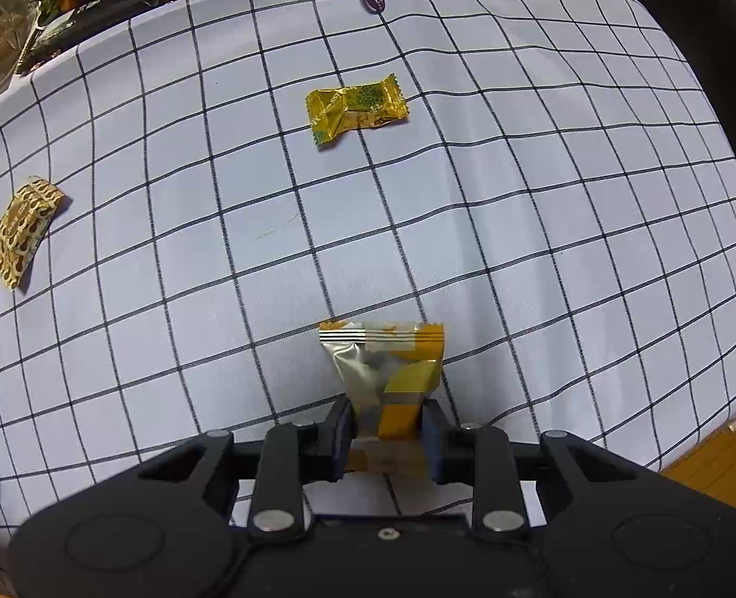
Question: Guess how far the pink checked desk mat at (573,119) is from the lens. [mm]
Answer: Not in the image

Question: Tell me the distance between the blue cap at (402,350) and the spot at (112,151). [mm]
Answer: Not in this picture

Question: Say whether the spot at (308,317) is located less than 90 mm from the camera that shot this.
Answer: No

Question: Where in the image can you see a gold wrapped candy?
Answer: (358,107)

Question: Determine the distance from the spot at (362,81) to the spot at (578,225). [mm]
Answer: 151

